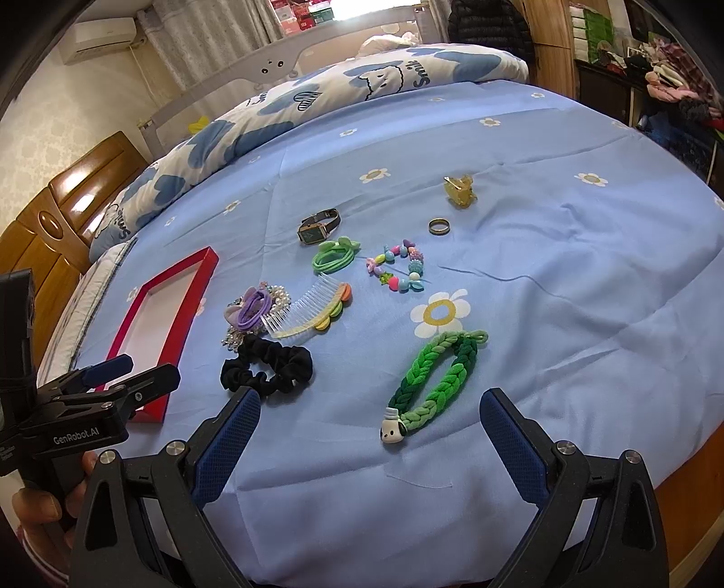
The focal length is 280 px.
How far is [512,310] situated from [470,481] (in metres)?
0.125

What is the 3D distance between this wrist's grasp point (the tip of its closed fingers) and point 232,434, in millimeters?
67

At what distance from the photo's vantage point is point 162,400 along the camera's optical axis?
0.782 ft

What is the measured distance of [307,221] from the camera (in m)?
0.379

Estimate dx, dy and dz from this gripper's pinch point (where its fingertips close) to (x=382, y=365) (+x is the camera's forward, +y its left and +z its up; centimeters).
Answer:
(7.4, -0.9, -0.4)

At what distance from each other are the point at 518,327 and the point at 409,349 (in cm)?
8.3

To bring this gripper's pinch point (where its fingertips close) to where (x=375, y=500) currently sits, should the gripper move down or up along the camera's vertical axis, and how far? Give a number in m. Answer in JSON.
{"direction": "down", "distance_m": 0.081}

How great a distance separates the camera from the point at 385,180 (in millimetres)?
394

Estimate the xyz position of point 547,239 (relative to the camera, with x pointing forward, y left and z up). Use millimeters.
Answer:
(230, -178, 71)

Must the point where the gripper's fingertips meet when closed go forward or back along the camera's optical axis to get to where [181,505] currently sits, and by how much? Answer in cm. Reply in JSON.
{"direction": "back", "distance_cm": 8.7}

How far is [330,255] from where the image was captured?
30.4 cm

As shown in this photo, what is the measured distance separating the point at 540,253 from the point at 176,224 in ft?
2.811

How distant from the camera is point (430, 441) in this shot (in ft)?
0.517

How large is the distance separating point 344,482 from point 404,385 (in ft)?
0.253

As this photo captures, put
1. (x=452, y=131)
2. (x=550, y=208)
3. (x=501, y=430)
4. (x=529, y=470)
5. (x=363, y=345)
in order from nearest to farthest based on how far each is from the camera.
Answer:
(x=529, y=470) → (x=501, y=430) → (x=363, y=345) → (x=550, y=208) → (x=452, y=131)

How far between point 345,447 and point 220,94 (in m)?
1.885

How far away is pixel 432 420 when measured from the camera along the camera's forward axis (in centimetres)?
16.5

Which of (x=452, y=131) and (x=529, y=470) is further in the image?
(x=452, y=131)

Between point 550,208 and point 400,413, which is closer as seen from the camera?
point 400,413

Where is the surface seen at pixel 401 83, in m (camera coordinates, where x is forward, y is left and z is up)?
(0.717, -0.113, 0.780)

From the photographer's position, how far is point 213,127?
0.769 m

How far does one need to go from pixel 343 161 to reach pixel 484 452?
531mm

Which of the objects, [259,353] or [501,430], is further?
[259,353]

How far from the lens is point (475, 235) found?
0.871ft

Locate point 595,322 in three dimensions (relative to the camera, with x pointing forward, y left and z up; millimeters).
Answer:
(161, -174, -9)

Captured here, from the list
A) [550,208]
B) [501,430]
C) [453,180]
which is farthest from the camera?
[453,180]

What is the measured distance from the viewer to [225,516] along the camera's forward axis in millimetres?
152
